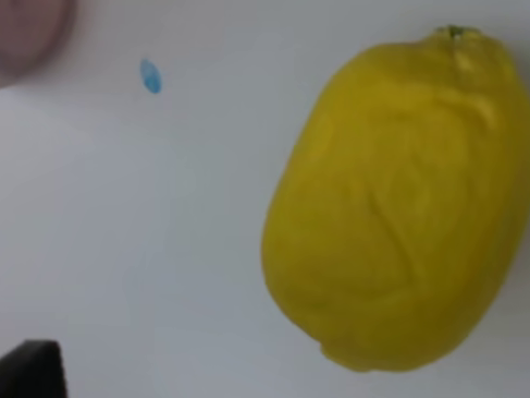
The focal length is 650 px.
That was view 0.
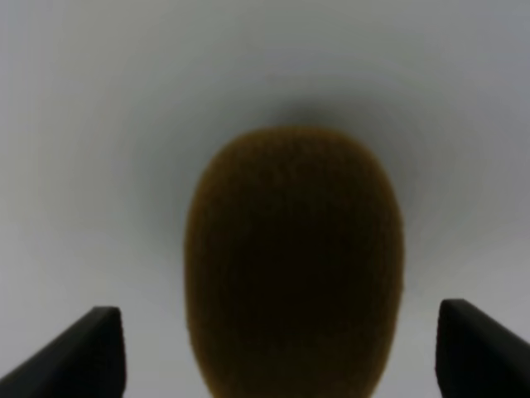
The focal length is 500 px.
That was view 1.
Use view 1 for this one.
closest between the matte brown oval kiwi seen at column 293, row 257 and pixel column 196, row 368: The matte brown oval kiwi seen at column 293, row 257.
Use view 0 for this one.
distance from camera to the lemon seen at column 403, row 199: 6 inches.
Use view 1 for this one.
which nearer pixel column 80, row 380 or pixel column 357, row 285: Pixel column 80, row 380.
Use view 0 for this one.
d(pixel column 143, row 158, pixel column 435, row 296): 5 inches.
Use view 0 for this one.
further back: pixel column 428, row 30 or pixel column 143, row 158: Pixel column 143, row 158.
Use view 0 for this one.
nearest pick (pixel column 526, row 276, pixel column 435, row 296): Pixel column 435, row 296.
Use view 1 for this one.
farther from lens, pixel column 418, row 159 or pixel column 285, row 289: Pixel column 418, row 159.
